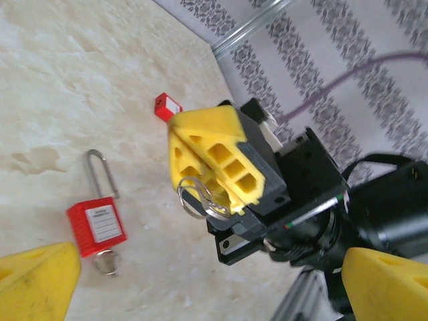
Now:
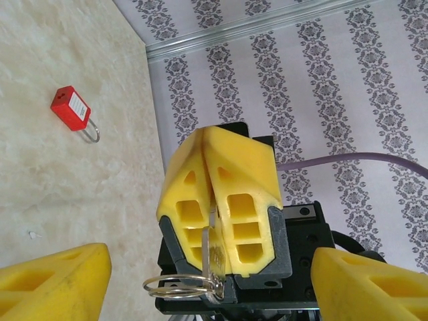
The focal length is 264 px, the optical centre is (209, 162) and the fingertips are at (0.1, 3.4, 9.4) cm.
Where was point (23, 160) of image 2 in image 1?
[147, 153]
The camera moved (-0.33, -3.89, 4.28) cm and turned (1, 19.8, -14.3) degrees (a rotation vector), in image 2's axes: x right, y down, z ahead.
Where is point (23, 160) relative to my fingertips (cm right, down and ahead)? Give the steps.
Match in image 1: (147, 153)
Lens distortion: small
Corrected for the turn = (147, 153) rotated by (-1, -19.8, 14.3) degrees = (43, 127)
Disparity in y = 127 − 160 = -33 px
Pixels from centre = 127 − 162 = -35 px
Depth = (focal length × move down − pixels from centre × move ahead) ÷ disparity = (264 × (-3.89) − (-35) × 4.28) ÷ (-33) = (-1026.96 − (-149.8)) ÷ (-33) = -877.16 ÷ (-33) = 26.6 cm
Right of the camera ≈ -19.0 cm
Down from the camera ≈ -0.3 cm
Offset = (right, down, depth) − fingertips = (-19.0, -0.3, 26.6) − (0.1, 3.4, 9.4) = (-19.1, -3.7, 17.2) cm
Between the fingers? no
